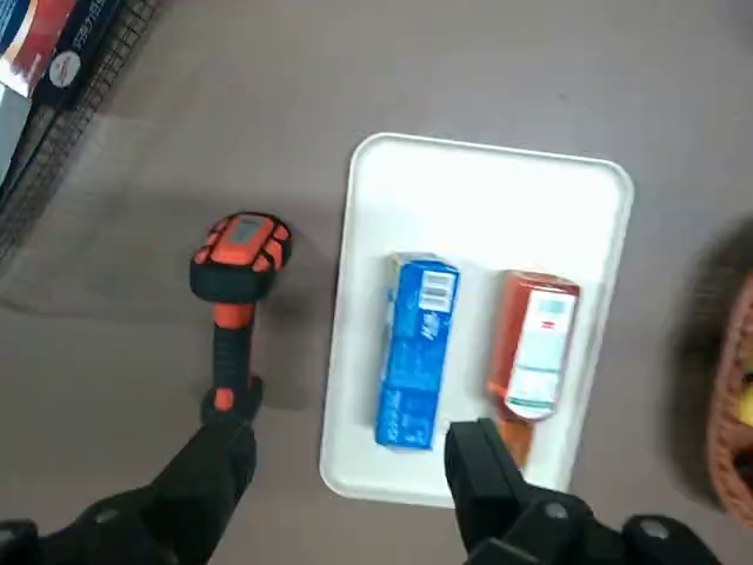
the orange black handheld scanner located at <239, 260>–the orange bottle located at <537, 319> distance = 25.5 cm
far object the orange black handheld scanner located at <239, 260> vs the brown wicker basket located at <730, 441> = The brown wicker basket
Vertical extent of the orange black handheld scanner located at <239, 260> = 9.7 cm
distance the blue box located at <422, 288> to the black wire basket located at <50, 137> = 36.1 cm
